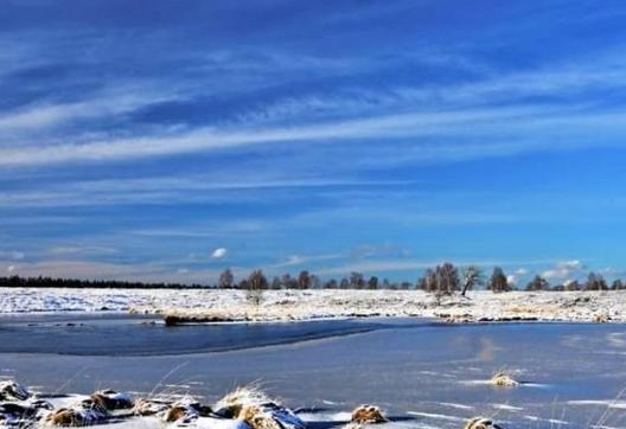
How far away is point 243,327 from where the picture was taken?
137 ft

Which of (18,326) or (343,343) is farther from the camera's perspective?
(18,326)

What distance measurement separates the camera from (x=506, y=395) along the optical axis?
14.2 m

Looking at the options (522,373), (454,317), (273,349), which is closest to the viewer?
(522,373)

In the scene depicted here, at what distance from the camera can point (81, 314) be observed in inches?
2481

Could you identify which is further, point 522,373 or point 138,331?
point 138,331

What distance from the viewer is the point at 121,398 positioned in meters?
13.7

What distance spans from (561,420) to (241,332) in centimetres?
2767

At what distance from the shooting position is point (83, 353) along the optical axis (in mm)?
26566

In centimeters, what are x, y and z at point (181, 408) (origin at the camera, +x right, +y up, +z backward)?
(-209, -315, -1202)

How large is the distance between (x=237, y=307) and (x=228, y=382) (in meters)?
49.2

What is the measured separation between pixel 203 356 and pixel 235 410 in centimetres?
1363

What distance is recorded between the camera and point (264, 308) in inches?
2480

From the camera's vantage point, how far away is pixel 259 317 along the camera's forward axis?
173ft

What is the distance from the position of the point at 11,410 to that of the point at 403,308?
62044 mm

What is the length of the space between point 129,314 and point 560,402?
5343cm

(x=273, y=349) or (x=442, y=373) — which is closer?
(x=442, y=373)

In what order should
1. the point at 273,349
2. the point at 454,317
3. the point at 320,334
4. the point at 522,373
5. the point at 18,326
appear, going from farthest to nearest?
the point at 454,317 → the point at 18,326 → the point at 320,334 → the point at 273,349 → the point at 522,373

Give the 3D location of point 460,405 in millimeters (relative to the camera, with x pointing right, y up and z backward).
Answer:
(2707, -3525, -13121)

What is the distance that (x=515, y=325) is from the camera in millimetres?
45750

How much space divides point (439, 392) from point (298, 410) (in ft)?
11.6

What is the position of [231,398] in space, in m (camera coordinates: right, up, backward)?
(-1.37, -3.18, -12.67)

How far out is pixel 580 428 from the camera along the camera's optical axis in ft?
34.2
